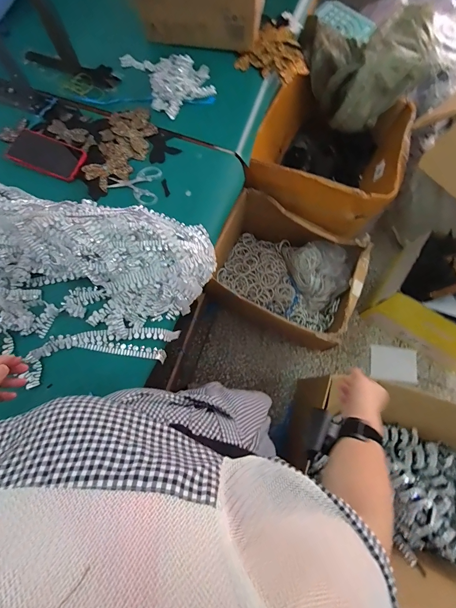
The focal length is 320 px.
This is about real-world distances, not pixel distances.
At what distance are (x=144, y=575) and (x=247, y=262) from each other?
122.9 centimetres

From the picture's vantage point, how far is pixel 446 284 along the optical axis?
1.15 metres

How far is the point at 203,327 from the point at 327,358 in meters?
0.53

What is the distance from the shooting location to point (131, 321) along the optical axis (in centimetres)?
60.7

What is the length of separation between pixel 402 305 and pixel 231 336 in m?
0.66

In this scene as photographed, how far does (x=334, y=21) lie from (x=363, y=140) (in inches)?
21.42

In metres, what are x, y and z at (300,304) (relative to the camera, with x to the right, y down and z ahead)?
(0.286, 0.002, 1.263)

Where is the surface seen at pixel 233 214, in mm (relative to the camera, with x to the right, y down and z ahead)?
(18, -314, 1101)

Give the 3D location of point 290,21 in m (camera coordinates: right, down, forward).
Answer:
(0.168, -0.760, 0.843)

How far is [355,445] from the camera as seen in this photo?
0.42 metres

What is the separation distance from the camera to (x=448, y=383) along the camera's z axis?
4.270 feet

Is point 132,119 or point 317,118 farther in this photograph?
point 317,118

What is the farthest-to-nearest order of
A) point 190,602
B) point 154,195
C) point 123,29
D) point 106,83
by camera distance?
1. point 123,29
2. point 106,83
3. point 154,195
4. point 190,602

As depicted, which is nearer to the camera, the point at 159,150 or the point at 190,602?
the point at 190,602

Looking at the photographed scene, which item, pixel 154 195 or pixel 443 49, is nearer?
pixel 154 195

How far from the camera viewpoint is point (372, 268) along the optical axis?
1.45 m

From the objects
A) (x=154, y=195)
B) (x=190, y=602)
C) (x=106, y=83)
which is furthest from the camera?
(x=106, y=83)

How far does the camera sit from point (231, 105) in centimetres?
76.3

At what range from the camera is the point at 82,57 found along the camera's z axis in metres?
1.03

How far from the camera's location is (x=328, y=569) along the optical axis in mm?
226

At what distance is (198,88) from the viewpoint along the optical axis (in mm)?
769

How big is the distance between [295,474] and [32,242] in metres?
0.60

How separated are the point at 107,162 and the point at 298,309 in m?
0.85
